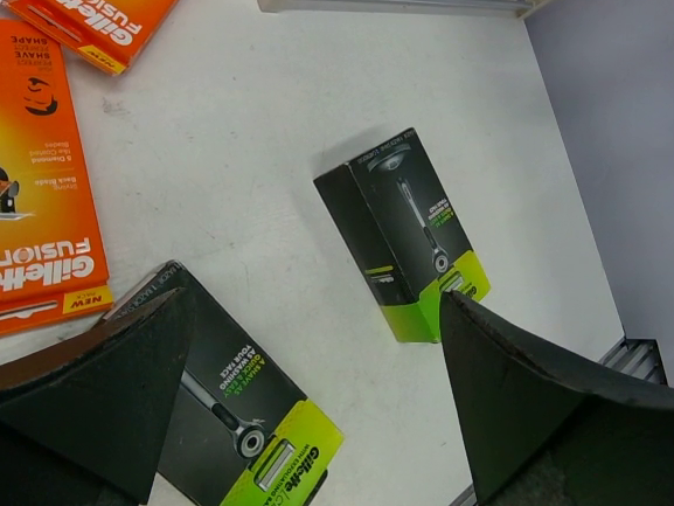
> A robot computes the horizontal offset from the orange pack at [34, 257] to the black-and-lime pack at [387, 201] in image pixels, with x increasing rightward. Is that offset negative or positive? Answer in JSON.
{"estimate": "positive"}
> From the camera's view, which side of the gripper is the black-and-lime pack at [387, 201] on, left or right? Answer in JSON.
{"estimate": "right"}
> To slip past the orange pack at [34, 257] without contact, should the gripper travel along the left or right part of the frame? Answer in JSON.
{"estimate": "right"}
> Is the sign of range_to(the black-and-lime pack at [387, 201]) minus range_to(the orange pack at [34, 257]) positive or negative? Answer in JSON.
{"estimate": "positive"}
